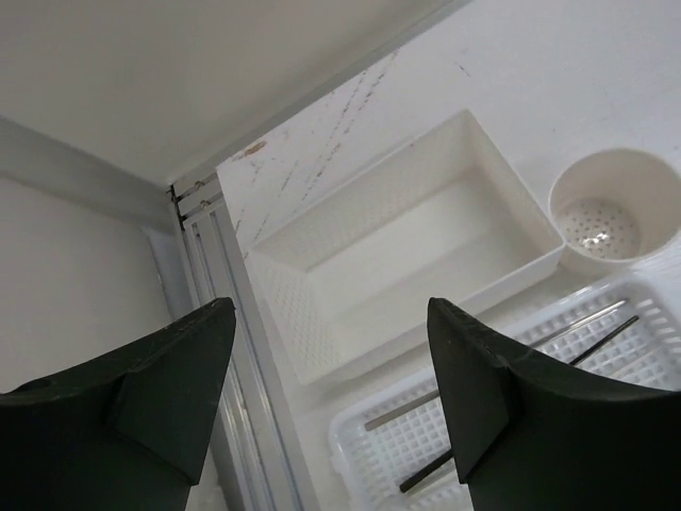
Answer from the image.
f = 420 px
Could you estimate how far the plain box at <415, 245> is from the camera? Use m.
roughly 0.383 m
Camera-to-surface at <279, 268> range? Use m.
roughly 0.369 m
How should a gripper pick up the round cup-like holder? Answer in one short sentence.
Grip it gently by its rim or sides and keep it upright.
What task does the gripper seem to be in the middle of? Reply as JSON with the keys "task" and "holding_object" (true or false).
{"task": "moving or sorting items among the containers on the table", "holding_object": false}
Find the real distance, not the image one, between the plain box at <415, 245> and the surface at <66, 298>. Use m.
roughly 0.349 m
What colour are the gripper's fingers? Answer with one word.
Black
